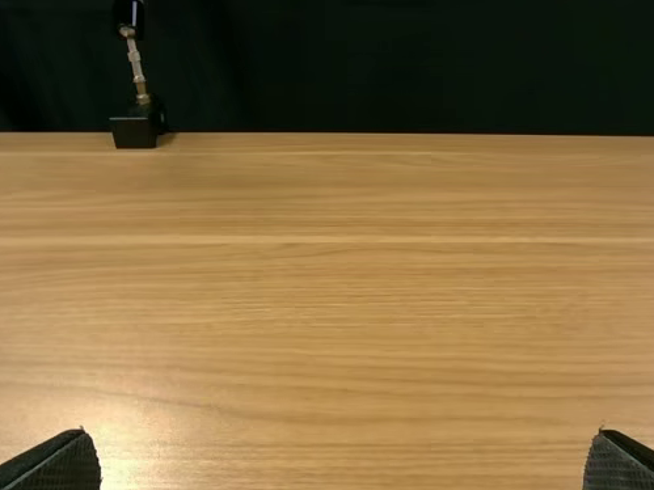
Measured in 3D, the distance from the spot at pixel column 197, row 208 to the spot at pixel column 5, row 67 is 52.9 centimeters.
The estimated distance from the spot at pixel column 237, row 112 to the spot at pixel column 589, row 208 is 54.2 centimeters.
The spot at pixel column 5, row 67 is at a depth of 77.4 centimeters.
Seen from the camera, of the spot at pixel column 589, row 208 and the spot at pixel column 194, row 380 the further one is the spot at pixel column 589, row 208.
